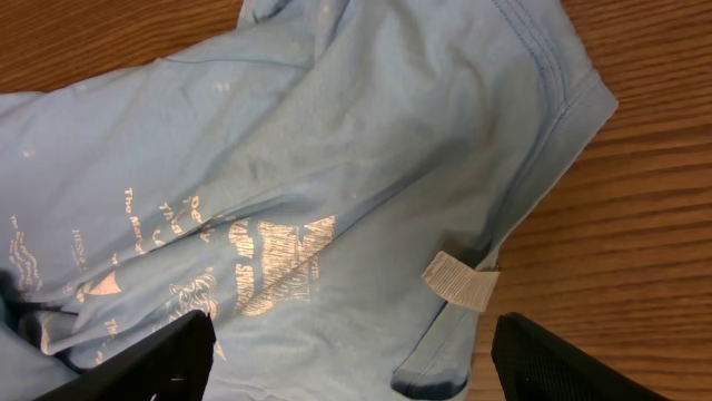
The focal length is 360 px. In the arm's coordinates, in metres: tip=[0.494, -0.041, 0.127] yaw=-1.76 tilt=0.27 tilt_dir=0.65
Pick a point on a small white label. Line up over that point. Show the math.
Small white label: pixel (462, 280)
Spot straight below the gripper: (398, 204)
Error right in the image ~ 0.041 m
Error up in the image ~ -0.043 m
Image right, in the arm's axes = (cos(yaw), sin(yaw)) = (cos(-1.76), sin(-1.76)) = (-0.188, -0.982)
Image up, in the arm's axes = (-sin(yaw), cos(yaw)) = (0.982, -0.188)
Move = error right * image right + error up * image up = 0.041 * (-0.188, -0.982) + (-0.043) * (0.982, -0.188) = (-0.050, -0.032) m
Target = tip + move = (0.494, -0.041) + (-0.050, -0.032) = (0.444, -0.073) m
Length of the move = sqrt((-0.050)**2 + (-0.032)**2) = 0.059 m
Lined up already (within 0.02 m)? 0.059 >= 0.02, so no
